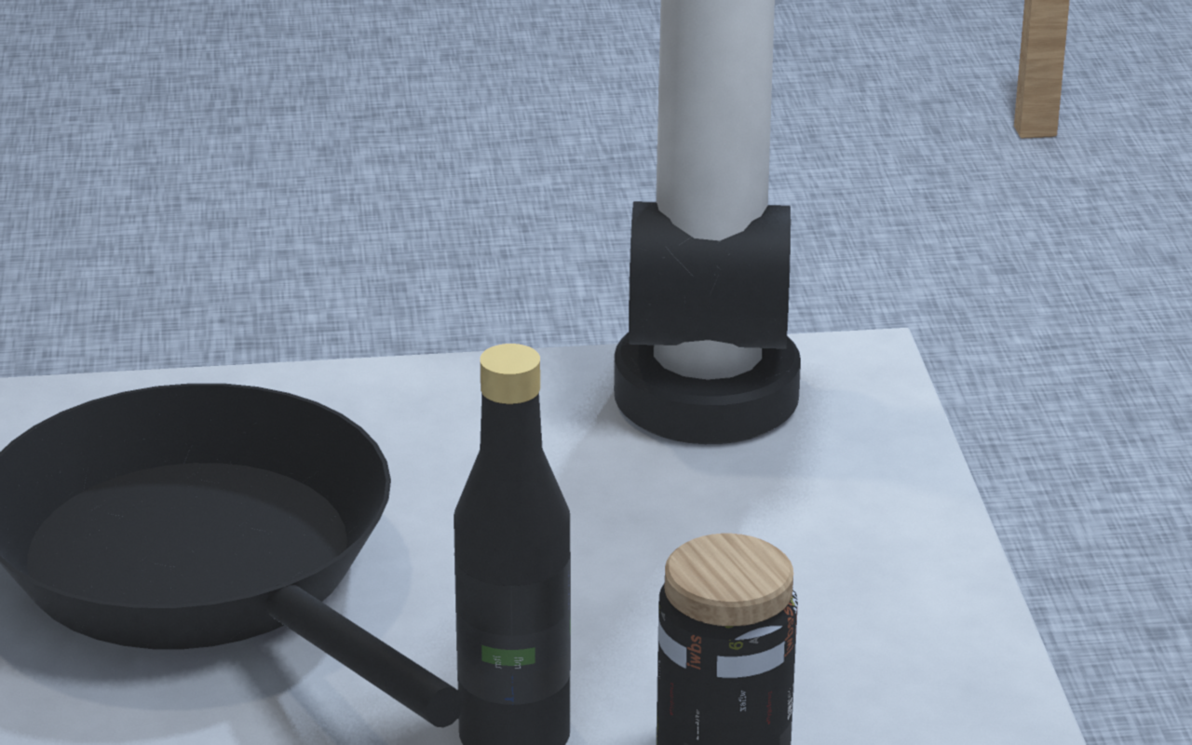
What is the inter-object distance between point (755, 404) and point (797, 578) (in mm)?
154

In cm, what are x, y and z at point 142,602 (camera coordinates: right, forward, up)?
(-25.8, 166.3, -13.1)

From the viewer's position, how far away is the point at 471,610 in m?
1.501

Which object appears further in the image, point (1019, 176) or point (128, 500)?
point (1019, 176)

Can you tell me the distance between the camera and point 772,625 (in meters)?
1.475

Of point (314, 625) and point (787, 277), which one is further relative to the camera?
point (787, 277)

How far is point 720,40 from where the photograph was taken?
175.3 centimetres

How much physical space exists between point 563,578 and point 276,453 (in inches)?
13.29

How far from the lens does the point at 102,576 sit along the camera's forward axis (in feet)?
5.526

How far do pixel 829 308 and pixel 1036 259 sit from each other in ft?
0.984

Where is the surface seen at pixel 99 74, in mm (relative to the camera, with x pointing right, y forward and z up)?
(-705, 4147, 422)

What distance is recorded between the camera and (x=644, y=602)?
1.671m

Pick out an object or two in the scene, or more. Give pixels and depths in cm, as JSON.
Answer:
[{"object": "pan", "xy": [204, 524], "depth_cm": 173.2}, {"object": "jar", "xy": [726, 643], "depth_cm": 146.9}]

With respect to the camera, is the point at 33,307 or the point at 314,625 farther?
the point at 33,307

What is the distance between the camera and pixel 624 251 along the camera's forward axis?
145.48 inches

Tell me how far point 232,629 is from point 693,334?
0.356 m

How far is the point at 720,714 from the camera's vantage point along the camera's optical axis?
1491 mm

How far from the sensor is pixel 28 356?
3.463 meters
